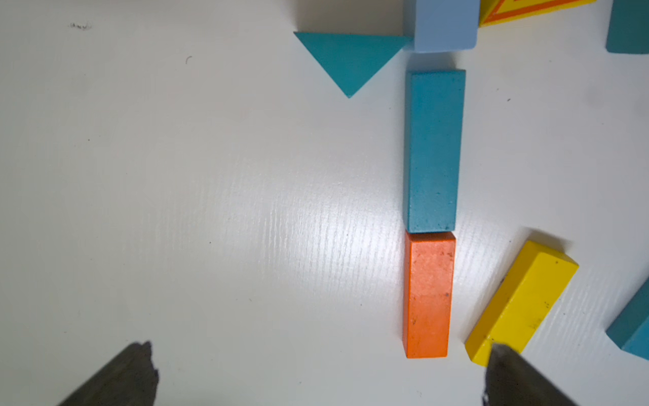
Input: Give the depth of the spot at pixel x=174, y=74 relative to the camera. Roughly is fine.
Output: 191 millimetres
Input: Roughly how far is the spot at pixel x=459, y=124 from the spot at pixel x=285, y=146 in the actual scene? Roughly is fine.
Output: 102 millimetres
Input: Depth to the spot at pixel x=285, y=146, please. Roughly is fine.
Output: 208 millimetres
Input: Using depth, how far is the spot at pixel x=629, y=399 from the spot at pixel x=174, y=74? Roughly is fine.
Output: 402 millimetres
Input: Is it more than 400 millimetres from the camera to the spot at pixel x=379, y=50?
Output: nope
